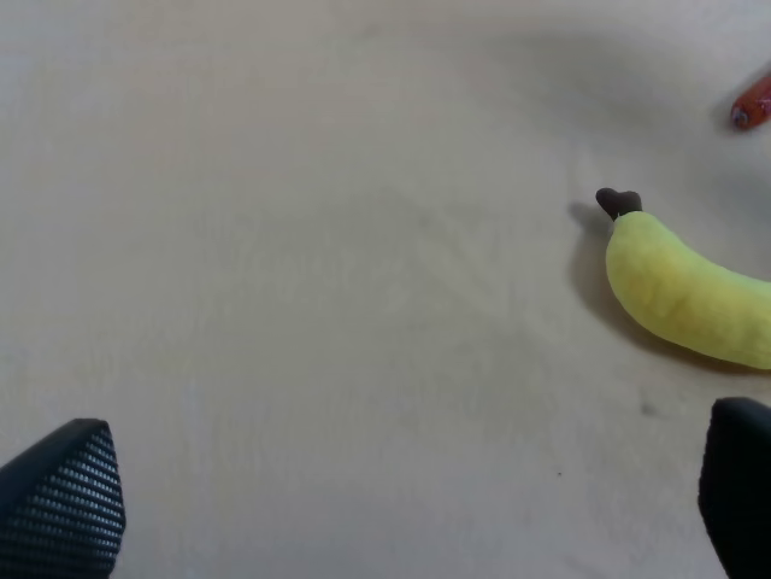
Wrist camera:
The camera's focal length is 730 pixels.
Measured against the claw, the banana at (x=687, y=297) lies right.
In the gripper's forward direction, the gap from the tips to the banana at (x=687, y=297) measures 25.7 cm.
